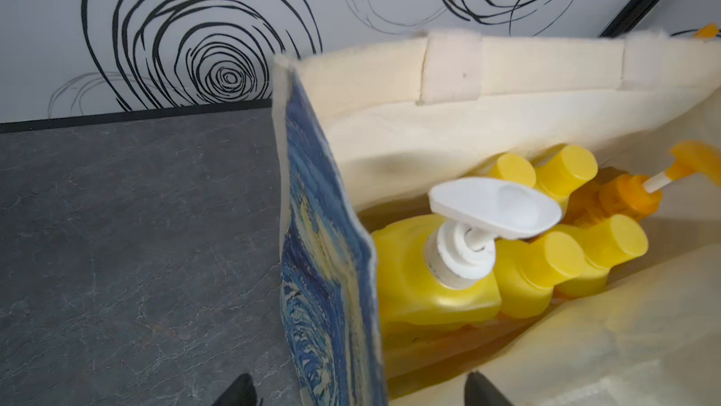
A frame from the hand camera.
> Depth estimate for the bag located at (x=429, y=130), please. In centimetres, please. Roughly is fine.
18 cm
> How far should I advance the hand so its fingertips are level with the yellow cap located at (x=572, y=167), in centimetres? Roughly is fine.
14 cm
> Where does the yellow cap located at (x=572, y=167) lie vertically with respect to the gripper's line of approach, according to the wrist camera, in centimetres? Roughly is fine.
up: 2 cm
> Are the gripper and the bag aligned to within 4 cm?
no
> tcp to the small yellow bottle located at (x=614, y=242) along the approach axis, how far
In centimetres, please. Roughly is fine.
10 cm
